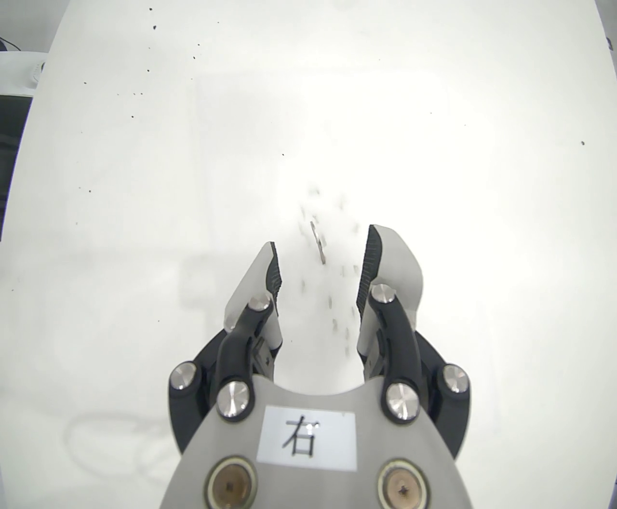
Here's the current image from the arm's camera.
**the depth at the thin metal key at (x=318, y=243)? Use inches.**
around 6.6 inches

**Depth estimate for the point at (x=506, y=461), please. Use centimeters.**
around 17.8 centimeters

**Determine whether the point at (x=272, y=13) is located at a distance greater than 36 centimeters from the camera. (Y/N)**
N

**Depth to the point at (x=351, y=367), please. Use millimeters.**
around 163 millimeters

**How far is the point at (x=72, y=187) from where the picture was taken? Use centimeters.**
around 14.8 centimeters

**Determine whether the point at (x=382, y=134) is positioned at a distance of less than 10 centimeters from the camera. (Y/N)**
N

